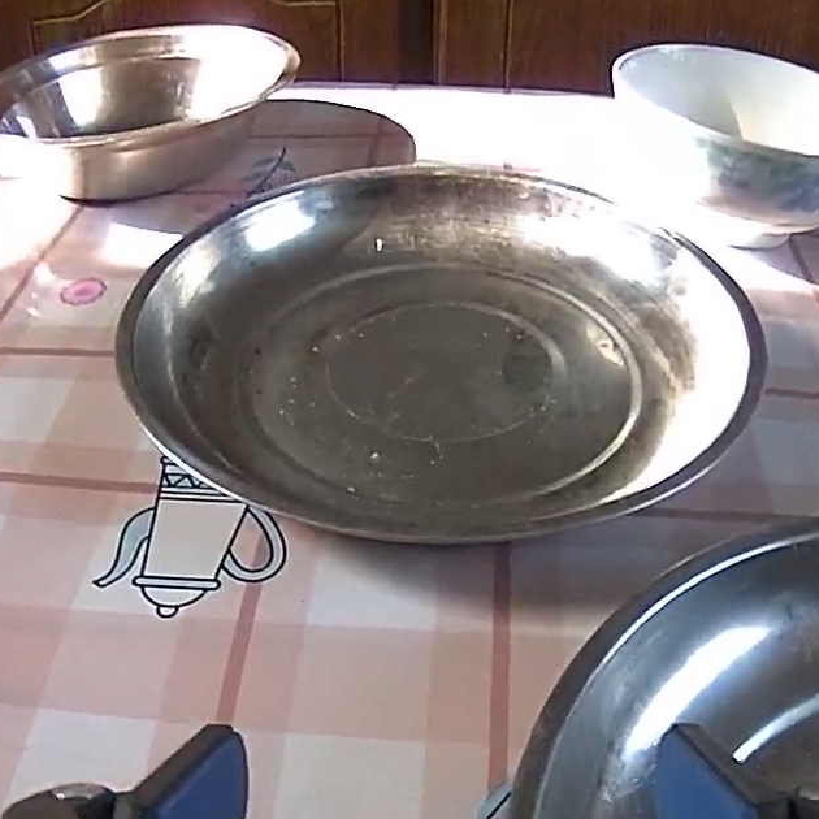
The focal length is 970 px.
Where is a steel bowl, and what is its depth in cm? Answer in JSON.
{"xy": [428, 352], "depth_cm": 34.0}
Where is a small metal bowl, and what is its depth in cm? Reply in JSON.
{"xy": [87, 95], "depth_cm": 45.9}
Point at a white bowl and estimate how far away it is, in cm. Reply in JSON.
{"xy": [716, 154], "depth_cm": 35.3}
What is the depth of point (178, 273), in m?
0.334
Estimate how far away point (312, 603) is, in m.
0.260
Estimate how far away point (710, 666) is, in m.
0.229
